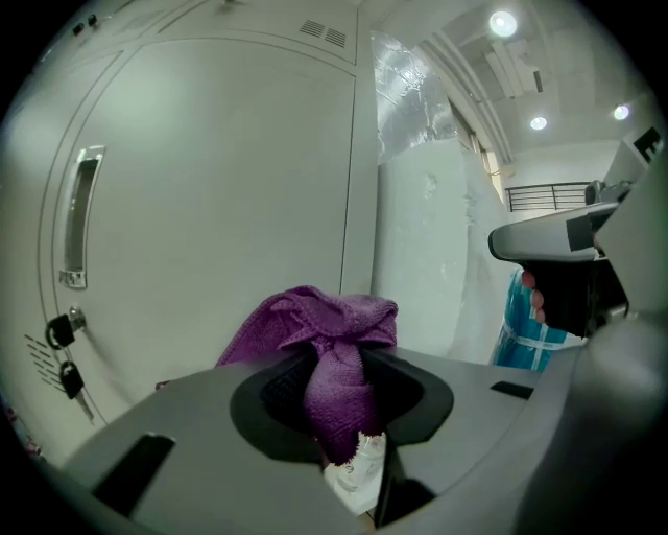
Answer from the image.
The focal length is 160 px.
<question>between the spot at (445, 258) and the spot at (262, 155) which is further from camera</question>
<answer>spot at (445, 258)</answer>
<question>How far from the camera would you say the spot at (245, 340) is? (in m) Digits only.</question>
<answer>0.096</answer>
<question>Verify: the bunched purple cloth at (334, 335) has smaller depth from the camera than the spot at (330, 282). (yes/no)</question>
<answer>Yes</answer>
